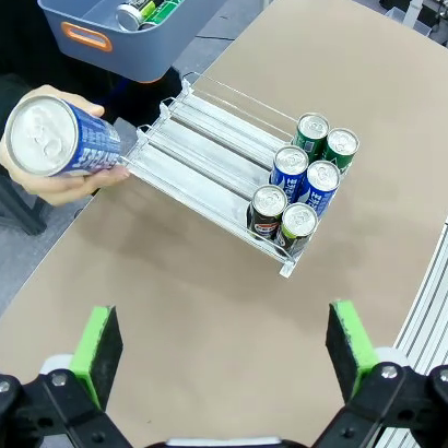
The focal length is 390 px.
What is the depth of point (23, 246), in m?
1.589
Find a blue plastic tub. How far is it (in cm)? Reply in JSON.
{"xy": [81, 2], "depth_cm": 50.0}
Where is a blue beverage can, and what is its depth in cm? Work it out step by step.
Position in the image: (321, 183)
Endpoints: (304, 182), (335, 192)
Span in the image = √((335 − 304)² + (192 − 182)²) = 33 px
Real span ≈ 4.9 cm
Distance = focal length × real span ÷ span in the image = 390 × 4.9 ÷ 33 = 57.9 cm
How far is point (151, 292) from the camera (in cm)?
63.3
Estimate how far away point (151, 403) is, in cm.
55.2
